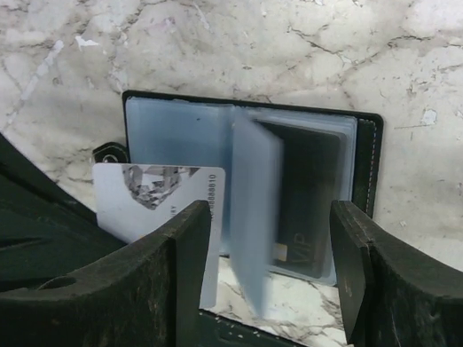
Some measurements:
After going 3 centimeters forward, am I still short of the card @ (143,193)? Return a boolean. False
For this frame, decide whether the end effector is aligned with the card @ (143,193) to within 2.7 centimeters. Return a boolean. False
